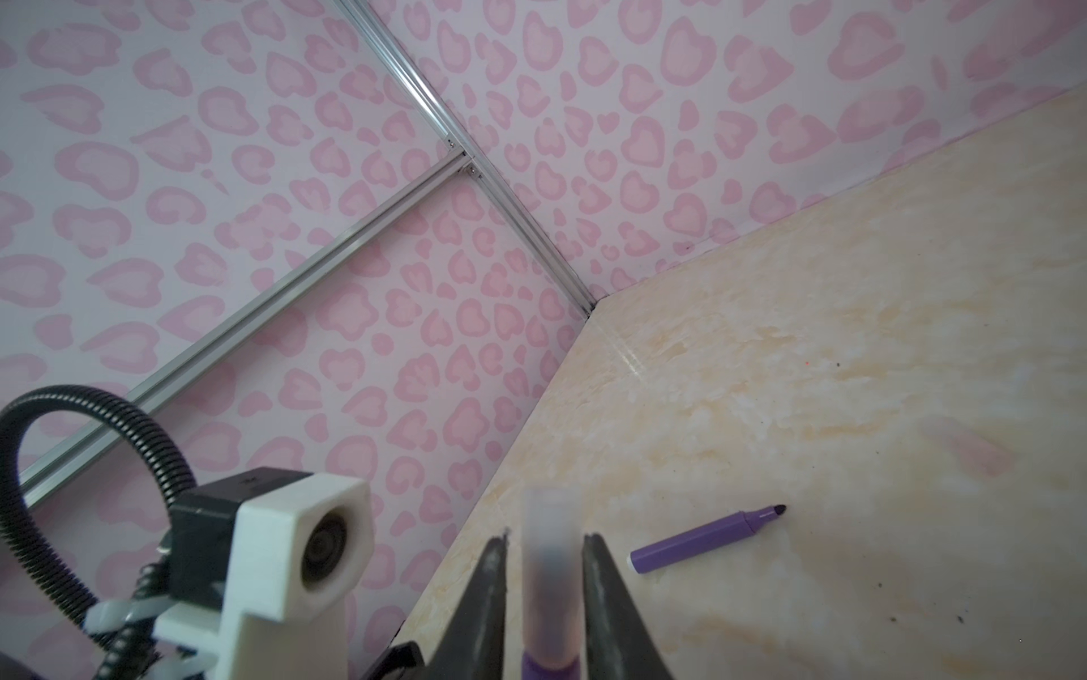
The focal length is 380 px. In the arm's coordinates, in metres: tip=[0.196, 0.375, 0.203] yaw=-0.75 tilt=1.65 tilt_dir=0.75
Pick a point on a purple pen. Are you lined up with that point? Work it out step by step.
Purple pen: at (741, 525)
Where the gripper would land, going straight down: (536, 559)
Gap right in the image ≈ 0.024 m
Gap up in the image ≈ 0.131 m
Image right, in the arm's axes = (cos(yaw), sin(yaw)) = (cos(-0.75), sin(-0.75)) = (0.732, -0.682)
Image up, in the arm's axes = (-sin(yaw), cos(yaw)) = (0.682, 0.732)
Move = gap right · image right + gap up · image up = 0.024 · (0.732, -0.682) + 0.131 · (0.682, 0.732) = (0.107, 0.080) m
Goal = tip + move = (0.196, 0.375) + (0.107, 0.080) = (0.303, 0.455) m
Distance to move = √(0.107² + 0.080²) = 0.134 m
Lined up (within 0.02 m)? 0.134 ≥ 0.02, so no
